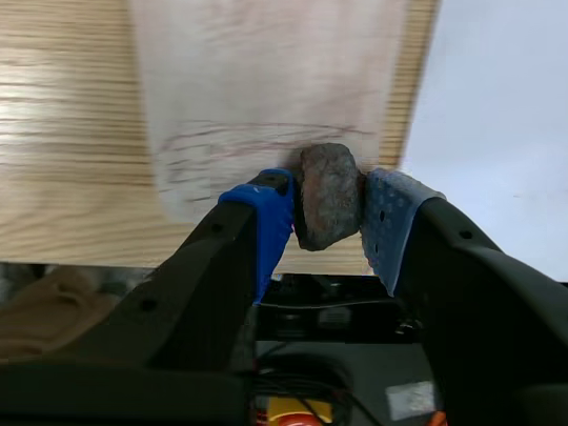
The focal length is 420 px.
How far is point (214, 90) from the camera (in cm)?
11.3
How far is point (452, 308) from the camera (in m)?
0.098
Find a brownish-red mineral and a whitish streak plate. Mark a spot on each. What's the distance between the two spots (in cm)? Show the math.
Brownish-red mineral: pixel (329, 185), depth ≈ 13.7 cm
Whitish streak plate: pixel (268, 38), depth ≈ 10.6 cm
Gap across the image ≈ 4.3 cm
Depth gap = 13.7 - 10.6 = 3.1 cm
Straight-line distance = √(gap across the image² + depth gap²) = √(4.3² + 3.1²) = 5.3 cm
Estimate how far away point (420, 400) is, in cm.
47.8
